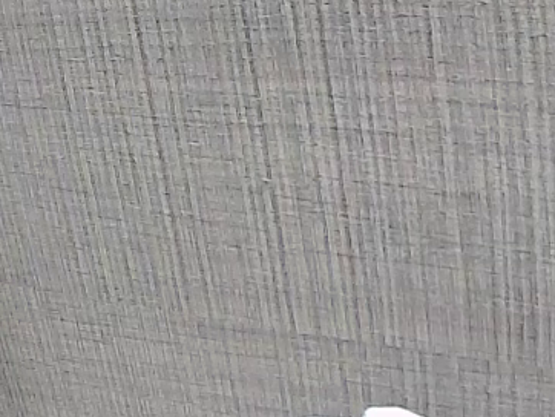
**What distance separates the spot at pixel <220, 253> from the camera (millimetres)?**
around 132 mm

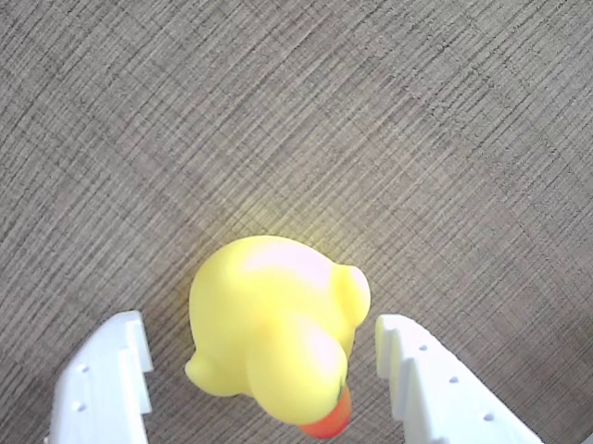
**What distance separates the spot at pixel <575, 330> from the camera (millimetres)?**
around 153 mm

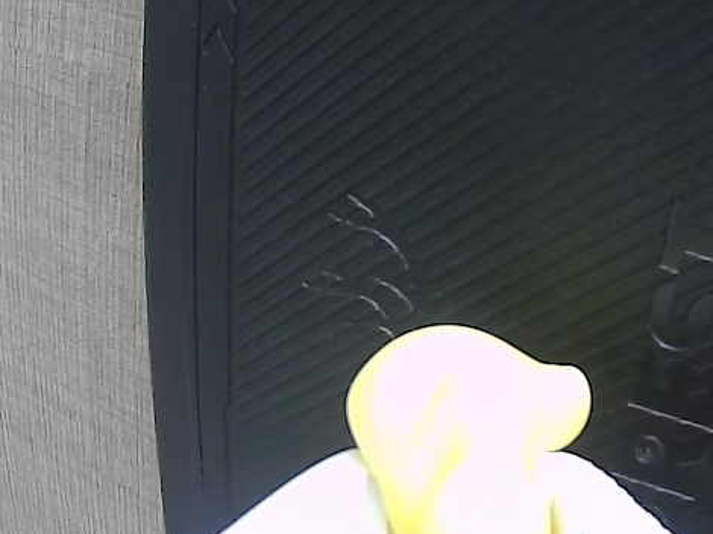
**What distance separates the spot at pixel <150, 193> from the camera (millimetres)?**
around 145 mm

